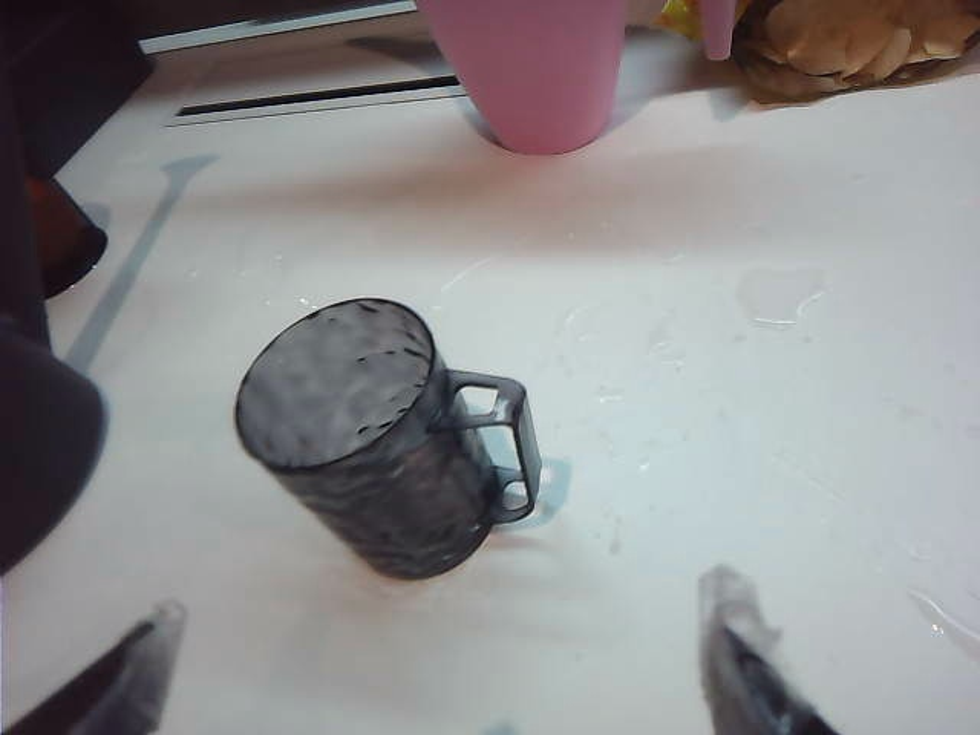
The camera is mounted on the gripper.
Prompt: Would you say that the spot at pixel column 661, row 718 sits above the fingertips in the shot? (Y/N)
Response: N

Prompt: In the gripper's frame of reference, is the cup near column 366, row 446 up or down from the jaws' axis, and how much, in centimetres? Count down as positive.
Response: 5.9

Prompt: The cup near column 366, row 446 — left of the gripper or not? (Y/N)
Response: Y

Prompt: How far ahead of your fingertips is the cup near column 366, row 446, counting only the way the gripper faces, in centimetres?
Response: 11.6

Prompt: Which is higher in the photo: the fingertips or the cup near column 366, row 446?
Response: the cup near column 366, row 446

